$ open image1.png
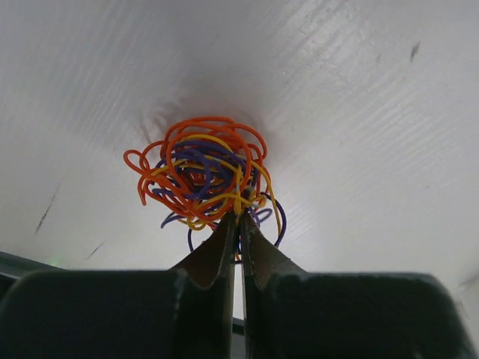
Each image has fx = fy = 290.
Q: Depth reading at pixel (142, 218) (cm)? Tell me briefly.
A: The range from the camera to pixel (142, 218) is 18.5 centimeters.
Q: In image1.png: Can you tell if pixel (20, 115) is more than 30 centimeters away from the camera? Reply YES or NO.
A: NO.
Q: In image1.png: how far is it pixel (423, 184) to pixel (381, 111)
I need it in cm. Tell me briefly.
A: Going straight from pixel (423, 184) to pixel (381, 111) covers 6.2 centimeters.
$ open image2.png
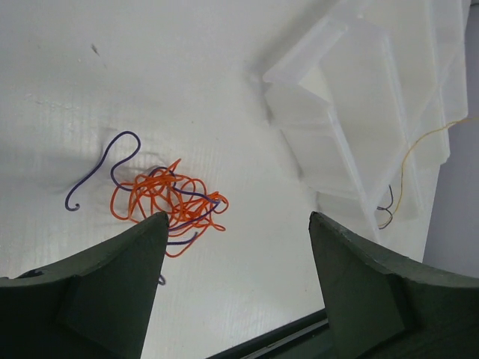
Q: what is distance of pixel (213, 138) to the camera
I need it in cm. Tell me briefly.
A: Measured from the camera, pixel (213, 138) is 26.7 centimeters away.
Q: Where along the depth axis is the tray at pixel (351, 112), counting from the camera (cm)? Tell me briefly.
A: Seen from the camera, the tray at pixel (351, 112) lies at a depth of 37.3 centimeters.
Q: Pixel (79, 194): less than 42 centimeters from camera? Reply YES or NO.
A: YES.
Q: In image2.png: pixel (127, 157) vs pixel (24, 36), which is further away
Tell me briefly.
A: Between pixel (24, 36) and pixel (127, 157), the one that lies farther from the camera is pixel (127, 157).
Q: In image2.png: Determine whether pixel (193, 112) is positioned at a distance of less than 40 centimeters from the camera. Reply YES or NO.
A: YES.
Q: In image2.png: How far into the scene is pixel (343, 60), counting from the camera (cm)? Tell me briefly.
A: The estimated depth of pixel (343, 60) from the camera is 32.6 centimeters.
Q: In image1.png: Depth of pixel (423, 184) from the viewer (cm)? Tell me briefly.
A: Pixel (423, 184) has a depth from the camera of 16.2 centimeters.
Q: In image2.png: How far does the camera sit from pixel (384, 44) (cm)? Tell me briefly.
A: From where the picture was taken, pixel (384, 44) is about 29.3 centimeters away.
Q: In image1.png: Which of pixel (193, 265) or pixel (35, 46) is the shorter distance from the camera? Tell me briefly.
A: Comparing how far pixel (193, 265) and pixel (35, 46) are from the camera, the nearer is pixel (193, 265).
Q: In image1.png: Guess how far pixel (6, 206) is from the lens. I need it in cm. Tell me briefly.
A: The camera is separated from pixel (6, 206) by 17.7 centimeters.
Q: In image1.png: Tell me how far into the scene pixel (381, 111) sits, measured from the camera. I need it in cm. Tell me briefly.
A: Looking through the camera, pixel (381, 111) is about 12.8 centimeters away.
